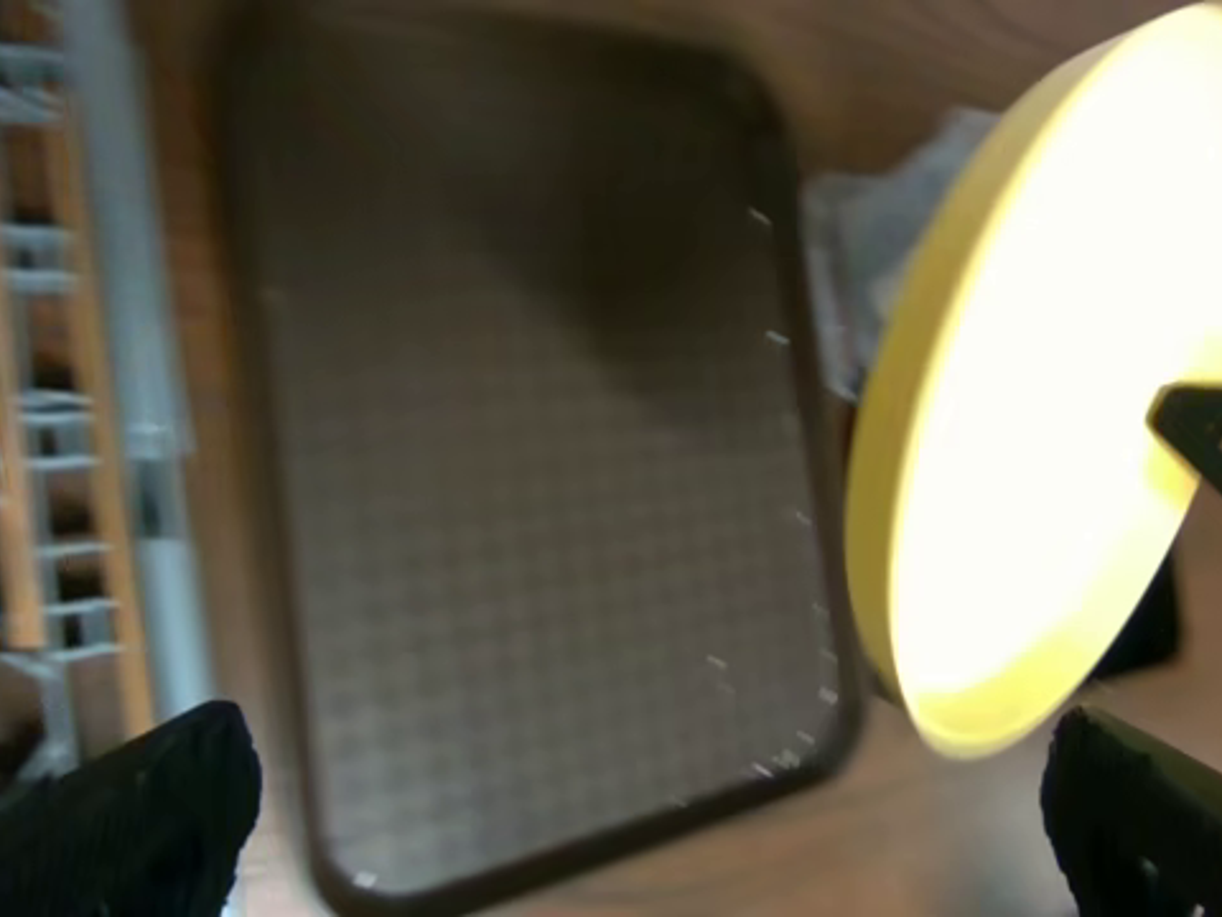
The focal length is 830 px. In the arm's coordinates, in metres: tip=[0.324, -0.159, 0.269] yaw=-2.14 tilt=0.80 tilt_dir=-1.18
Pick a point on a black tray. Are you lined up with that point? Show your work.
Black tray: pixel (546, 441)
Spot straight below the gripper: (281, 643)
Error right in the image ≈ 0.109 m
Error up in the image ≈ 0.092 m
Image right, in the arm's axes = (cos(yaw), sin(yaw)) = (cos(-2.14), sin(-2.14)) = (-0.539, -0.842)
Image up, in the arm's axes = (-sin(yaw), cos(yaw)) = (0.842, -0.539)
Move = error right × image right + error up × image up = 0.109 × (-0.539, -0.842) + 0.092 × (0.842, -0.539) = (0.019, -0.141) m
New position = tip + move = (0.324, -0.159) + (0.019, -0.141) = (0.343, -0.300) m
Distance to move = √(0.019² + (-0.141)²) = 0.142 m
Lined up (within 0.02 m)? 0.142 ≥ 0.02, so no
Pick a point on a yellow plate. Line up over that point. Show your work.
Yellow plate: pixel (1088, 266)
Spot straight below the gripper: (281, 643)
Error right in the image ≈ 0.159 m
Error up in the image ≈ 0.108 m
Image right, in the arm's axes = (cos(yaw), sin(yaw)) = (cos(-2.14), sin(-2.14)) = (-0.539, -0.842)
Image up, in the arm's axes = (-sin(yaw), cos(yaw)) = (0.842, -0.539)
Move = error right × image right + error up × image up = 0.159 × (-0.539, -0.842) + 0.108 × (0.842, -0.539) = (0.005, -0.192) m
New position = tip + move = (0.324, -0.159) + (0.005, -0.192) = (0.329, -0.351) m
Distance to move = √(0.005² + (-0.192)²) = 0.192 m
Lined up before the move (within 0.02 m)? 0.192 ≥ 0.02, so no
